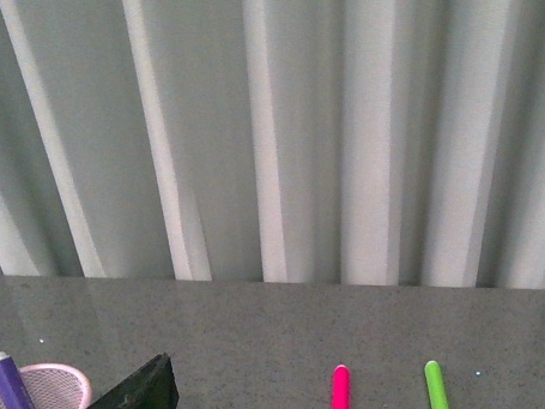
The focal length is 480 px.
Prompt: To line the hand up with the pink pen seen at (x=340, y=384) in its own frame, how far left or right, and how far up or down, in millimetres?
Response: 7 millimetres right, then 260 millimetres down

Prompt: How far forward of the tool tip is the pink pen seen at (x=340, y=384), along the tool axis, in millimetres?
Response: About 263 millimetres

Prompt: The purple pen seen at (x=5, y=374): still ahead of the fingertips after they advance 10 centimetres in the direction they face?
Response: Yes

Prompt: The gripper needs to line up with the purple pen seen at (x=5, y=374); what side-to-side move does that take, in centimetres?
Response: 23.7 centimetres left

